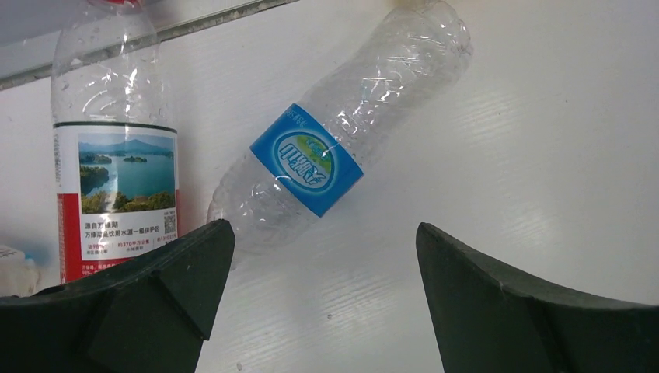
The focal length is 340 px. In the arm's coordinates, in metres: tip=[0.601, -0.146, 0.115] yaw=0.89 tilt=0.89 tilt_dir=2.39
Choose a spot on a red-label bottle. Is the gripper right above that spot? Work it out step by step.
Red-label bottle: pixel (116, 195)
Going straight down, the gripper lands at: (319, 218)
Offset right in the image ≈ -0.110 m
Offset up in the image ≈ 0.014 m
Image right, in the arm's axes = (cos(yaw), sin(yaw)) = (cos(0.89), sin(0.89)) = (0.629, 0.777)
Image up, in the arm's axes = (-sin(yaw), cos(yaw)) = (-0.777, 0.629)
Move = offset right · image right + offset up · image up = -0.110 · (0.629, 0.777) + 0.014 · (-0.777, 0.629) = (-0.080, -0.077) m
Target = tip + move = (0.601, -0.146) + (-0.080, -0.077) = (0.521, -0.223) m
Length of the move = √((-0.080)² + (-0.077)²) = 0.111 m
Lined up (within 0.02 m)? 0.111 ≥ 0.02, so no
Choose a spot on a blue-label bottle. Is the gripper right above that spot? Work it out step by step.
Blue-label bottle: pixel (311, 159)
Going straight down, the gripper lands at: (319, 218)
Offset right in the image ≈ -0.006 m
Offset up in the image ≈ 0.034 m
Image right, in the arm's axes = (cos(yaw), sin(yaw)) = (cos(0.89), sin(0.89)) = (0.629, 0.777)
Image up, in the arm's axes = (-sin(yaw), cos(yaw)) = (-0.777, 0.629)
Move = offset right · image right + offset up · image up = -0.006 · (0.629, 0.777) + 0.034 · (-0.777, 0.629) = (-0.030, 0.017) m
Target = tip + move = (0.601, -0.146) + (-0.030, 0.017) = (0.571, -0.129) m
Length of the move = √((-0.030)² + 0.017²) = 0.034 m
Lined up (within 0.02 m)? 0.034 ≥ 0.02, so no
